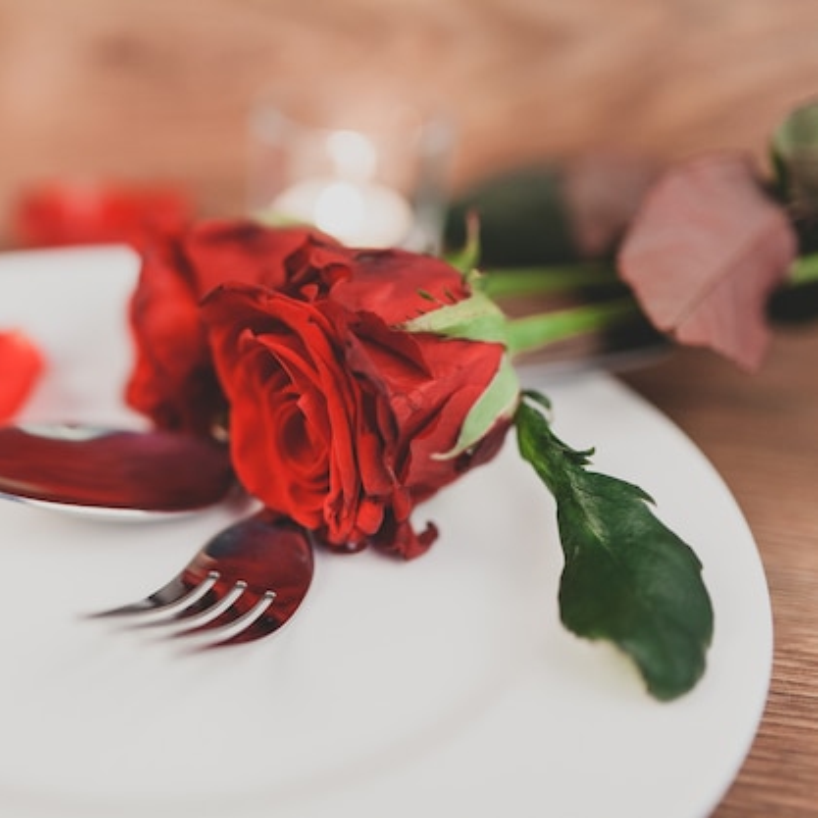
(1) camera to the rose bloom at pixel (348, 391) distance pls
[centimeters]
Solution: 34.8 centimetres from the camera.
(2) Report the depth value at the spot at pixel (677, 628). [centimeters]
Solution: Depth: 32.8 centimetres.
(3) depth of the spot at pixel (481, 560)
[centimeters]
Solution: It's roughly 37.5 centimetres from the lens.
